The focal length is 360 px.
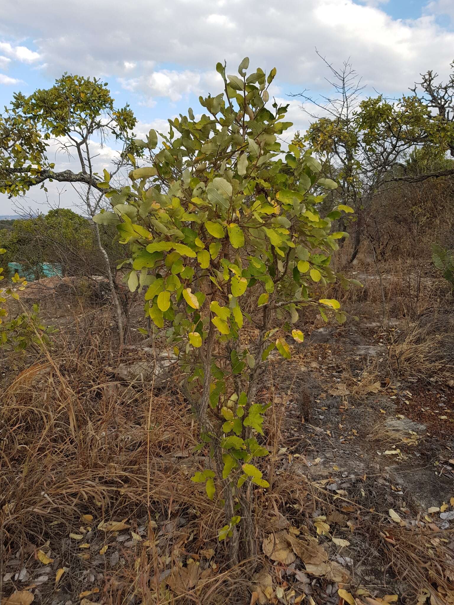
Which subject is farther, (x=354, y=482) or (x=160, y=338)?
(x=160, y=338)

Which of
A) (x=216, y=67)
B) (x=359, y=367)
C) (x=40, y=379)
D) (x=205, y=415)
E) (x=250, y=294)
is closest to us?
(x=216, y=67)

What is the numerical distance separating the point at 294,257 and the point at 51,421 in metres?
1.64

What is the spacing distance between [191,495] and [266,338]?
102 centimetres

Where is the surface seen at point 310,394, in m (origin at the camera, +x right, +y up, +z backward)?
(0.68, -0.75, -2.94)

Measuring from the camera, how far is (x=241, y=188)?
1040 millimetres

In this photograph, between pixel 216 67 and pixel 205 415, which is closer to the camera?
pixel 216 67

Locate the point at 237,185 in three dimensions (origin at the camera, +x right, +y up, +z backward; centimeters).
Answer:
(3, 32, -97)

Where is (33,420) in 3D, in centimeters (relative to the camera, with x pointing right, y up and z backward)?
(-125, -76, -234)

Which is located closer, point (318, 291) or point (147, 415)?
point (318, 291)

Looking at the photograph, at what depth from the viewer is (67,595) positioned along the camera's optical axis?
1.44 meters

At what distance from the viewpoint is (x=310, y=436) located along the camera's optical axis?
2.43 m

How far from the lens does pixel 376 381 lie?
10.2 feet

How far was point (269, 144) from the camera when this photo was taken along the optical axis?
115 centimetres

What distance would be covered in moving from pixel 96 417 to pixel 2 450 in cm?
51

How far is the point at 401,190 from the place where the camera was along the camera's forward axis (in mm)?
7783

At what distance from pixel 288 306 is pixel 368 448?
4.90 feet

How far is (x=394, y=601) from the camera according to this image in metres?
1.38

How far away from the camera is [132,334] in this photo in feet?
13.7

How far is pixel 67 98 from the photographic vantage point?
12.2ft

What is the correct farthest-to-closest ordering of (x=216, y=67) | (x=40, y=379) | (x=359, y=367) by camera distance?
(x=359, y=367) → (x=40, y=379) → (x=216, y=67)

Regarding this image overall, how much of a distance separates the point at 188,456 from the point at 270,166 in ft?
5.28

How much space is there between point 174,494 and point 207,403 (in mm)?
770
